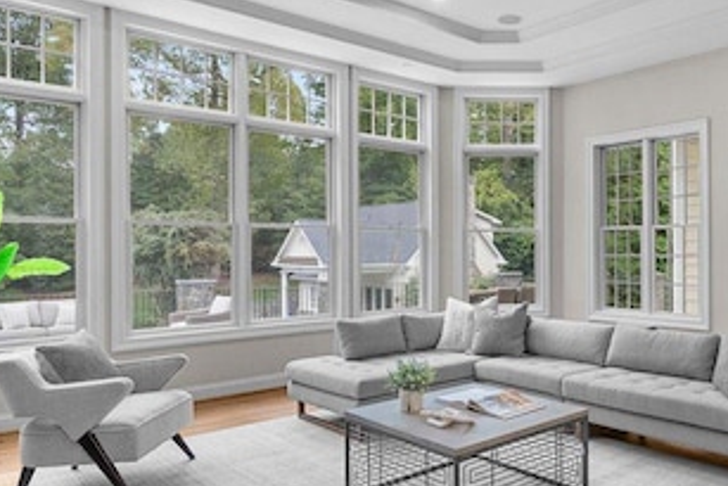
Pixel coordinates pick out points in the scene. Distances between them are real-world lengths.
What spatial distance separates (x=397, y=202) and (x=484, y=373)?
2.68 metres

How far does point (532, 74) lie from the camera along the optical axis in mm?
6763

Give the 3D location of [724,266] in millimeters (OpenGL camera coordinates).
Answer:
(3196, -212, -5472)

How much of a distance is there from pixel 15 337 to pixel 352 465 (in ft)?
9.35

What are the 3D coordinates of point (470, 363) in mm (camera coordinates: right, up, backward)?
(835, -928, -5106)

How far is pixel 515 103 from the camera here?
7310mm

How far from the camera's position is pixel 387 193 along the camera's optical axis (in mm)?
7156

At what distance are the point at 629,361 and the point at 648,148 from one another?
2.68m

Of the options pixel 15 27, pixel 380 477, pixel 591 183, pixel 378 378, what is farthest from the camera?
pixel 591 183

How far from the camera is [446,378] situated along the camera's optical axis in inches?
197

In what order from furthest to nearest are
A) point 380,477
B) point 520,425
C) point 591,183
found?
point 591,183 > point 380,477 > point 520,425

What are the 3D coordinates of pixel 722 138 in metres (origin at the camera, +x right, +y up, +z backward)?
(3.17, 0.94, -5.48)

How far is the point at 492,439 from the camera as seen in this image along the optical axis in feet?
9.99

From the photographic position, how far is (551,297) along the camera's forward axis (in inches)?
280

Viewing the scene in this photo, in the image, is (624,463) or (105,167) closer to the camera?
(624,463)

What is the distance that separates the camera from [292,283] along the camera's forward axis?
6737 millimetres

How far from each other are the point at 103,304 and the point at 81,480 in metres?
1.85

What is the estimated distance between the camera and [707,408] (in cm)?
337

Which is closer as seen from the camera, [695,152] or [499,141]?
[695,152]

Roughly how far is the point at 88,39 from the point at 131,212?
133cm

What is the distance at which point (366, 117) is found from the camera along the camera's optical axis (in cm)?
709

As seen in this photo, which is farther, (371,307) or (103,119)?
(371,307)

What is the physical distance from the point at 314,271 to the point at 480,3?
2.95 meters
